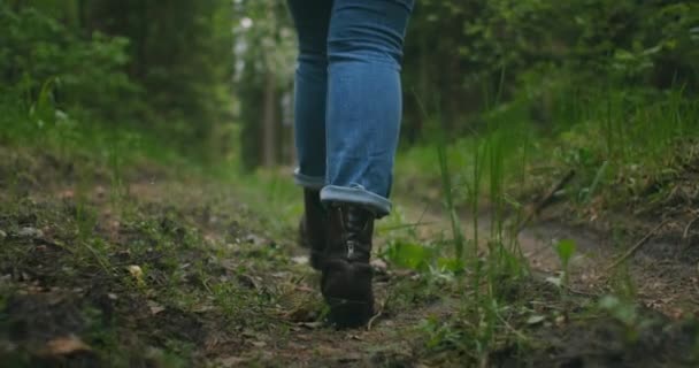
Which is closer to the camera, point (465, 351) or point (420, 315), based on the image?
point (465, 351)

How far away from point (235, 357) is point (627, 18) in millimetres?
2656

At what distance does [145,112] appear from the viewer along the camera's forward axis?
25.6 feet

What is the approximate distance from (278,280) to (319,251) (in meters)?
0.18

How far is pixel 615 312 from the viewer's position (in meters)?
1.03

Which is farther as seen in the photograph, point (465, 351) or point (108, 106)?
point (108, 106)

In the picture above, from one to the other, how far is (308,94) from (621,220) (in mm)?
1188

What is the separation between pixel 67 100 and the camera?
17.8ft

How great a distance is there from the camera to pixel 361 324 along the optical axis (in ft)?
5.18

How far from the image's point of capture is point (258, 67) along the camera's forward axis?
17.1 meters

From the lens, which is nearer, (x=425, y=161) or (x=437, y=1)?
(x=437, y=1)

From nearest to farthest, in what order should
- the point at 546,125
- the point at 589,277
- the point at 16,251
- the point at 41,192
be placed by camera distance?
the point at 16,251, the point at 589,277, the point at 41,192, the point at 546,125

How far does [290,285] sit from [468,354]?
3.14ft

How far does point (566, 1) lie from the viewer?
3186 millimetres

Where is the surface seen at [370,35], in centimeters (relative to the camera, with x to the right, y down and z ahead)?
(5, -38, 160)

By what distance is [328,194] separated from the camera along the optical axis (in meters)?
1.54

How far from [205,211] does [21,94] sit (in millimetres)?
1495

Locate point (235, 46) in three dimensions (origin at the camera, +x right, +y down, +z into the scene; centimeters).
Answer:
(-211, -253, 1147)

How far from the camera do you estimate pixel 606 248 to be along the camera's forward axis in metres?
2.24

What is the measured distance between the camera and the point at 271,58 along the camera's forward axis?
15.3m

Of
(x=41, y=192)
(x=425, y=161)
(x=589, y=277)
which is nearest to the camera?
(x=589, y=277)

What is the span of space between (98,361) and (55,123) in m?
2.74

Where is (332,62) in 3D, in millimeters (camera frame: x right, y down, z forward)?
(-44, -321, 1648)
